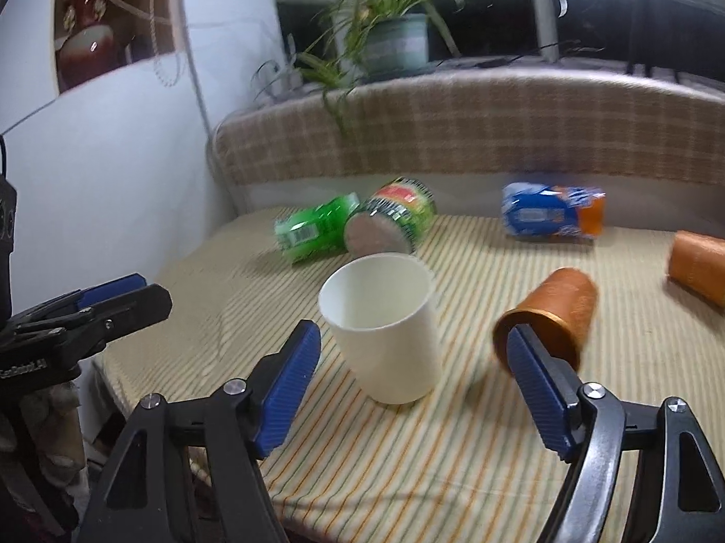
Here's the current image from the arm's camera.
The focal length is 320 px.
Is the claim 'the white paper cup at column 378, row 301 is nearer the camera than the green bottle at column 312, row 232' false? no
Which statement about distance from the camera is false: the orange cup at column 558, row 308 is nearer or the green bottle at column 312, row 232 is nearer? the green bottle is nearer
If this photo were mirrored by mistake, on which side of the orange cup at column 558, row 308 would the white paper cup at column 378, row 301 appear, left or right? right
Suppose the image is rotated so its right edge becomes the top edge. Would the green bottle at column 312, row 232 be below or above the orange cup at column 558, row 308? below
